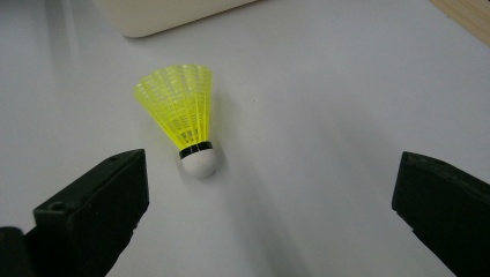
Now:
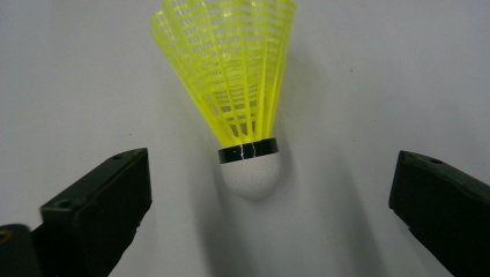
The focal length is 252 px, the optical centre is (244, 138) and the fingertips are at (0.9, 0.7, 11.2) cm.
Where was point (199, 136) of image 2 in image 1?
[167, 151]
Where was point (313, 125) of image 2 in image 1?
[235, 133]
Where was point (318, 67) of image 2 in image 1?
[234, 101]
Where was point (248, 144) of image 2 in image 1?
[194, 145]
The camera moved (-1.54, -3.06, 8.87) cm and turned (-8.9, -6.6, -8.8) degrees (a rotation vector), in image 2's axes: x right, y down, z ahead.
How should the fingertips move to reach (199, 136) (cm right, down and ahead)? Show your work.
In image 1: (167, 151)
Lens distortion: small
Without the rotation = (167, 151) rotated by (8.9, 6.6, 8.8) degrees = (199, 103)
Shift in y = 103 - 136 = -33 px
Pixels from centre = 103 - 138 = -35 px
Depth = (focal length * move down - pixels from centre * move ahead) / shift = (252 * (-3.06) - (-35) * 8.87) / (-33) = (-771.12 - (-310.45)) / (-33) = -460.67 / (-33) = 14.0 cm
Right of the camera = (x - centre x) * depth / focal length = (199 - 244) * 14.0 / 252 = -2.5 cm
Down from the camera = (y - centre y) * depth / focal length = (136 - 138) * 14.0 / 252 = -0.1 cm
From the fingertips = (right, down, depth) - fingertips = (-2.5, -0.1, 14.0) - (0.9, 0.7, 11.2) = (-3.4, -0.8, 2.8) cm
Would the fingertips close on that exact spot? no
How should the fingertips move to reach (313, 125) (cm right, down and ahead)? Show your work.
In image 1: (235, 133)
Lens distortion: small
Without the rotation = (235, 133) rotated by (8.9, 6.6, 8.8) degrees = (268, 94)
Shift in x = 268 - 313 = -45 px
Pixels from centre = 268 - 244 = 24 px
Depth = (focal length * move right - pixels from centre * move ahead) / shift = (252 * (-1.54) - 24 * 8.87) / (-45) = (-388.08 - 212.88) / (-45) = -600.96 / (-45) = 13.4 cm
Right of the camera = (x - centre x) * depth / focal length = (313 - 244) * 13.4 / 252 = 3.7 cm
Down from the camera = (y - centre y) * depth / focal length = (125 - 138) * 13.4 / 252 = -0.7 cm
From the fingertips = (right, down, depth) - fingertips = (3.7, -0.7, 13.4) - (0.9, 0.7, 11.2) = (2.8, -1.4, 2.2) cm
Would the fingertips close on that exact spot? no
